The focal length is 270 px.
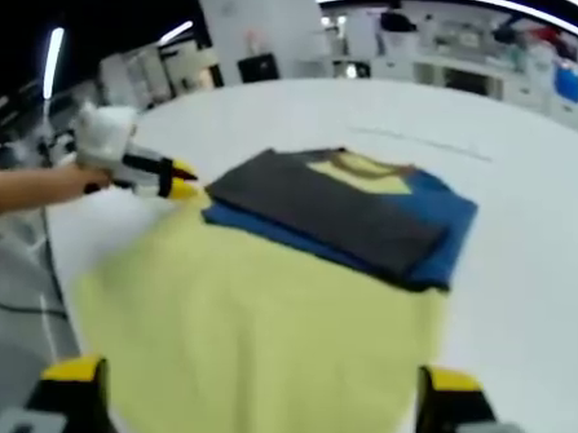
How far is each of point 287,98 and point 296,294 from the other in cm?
77.0

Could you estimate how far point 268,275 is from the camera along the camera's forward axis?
0.787 ft

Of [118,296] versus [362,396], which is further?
[118,296]

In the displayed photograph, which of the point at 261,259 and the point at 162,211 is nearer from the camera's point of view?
the point at 261,259

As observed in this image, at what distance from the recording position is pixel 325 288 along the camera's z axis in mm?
216

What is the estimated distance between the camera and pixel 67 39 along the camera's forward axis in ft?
9.243

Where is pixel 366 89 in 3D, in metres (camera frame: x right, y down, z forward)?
(0.270, -0.427, 0.824)

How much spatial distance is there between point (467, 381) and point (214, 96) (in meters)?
1.412

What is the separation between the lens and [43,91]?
298.1cm

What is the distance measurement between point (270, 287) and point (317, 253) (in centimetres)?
5.4

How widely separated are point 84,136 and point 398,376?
1.226 ft

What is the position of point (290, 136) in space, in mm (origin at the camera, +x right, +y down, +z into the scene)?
(5, -164, 540)

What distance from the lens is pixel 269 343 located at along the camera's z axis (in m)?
0.187

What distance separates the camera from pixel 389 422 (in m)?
0.124

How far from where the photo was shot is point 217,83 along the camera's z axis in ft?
11.007

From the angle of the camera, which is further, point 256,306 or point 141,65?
point 141,65

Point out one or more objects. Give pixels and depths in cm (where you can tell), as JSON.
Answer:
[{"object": "round white table", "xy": [556, 241]}, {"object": "long white strip", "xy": [440, 140], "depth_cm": 44.2}, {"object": "folded garment", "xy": [335, 213], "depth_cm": 28.7}, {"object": "pale yellow template sheet", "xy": [259, 344], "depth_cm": 18.7}]

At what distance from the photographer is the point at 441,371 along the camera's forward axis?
0.084 m
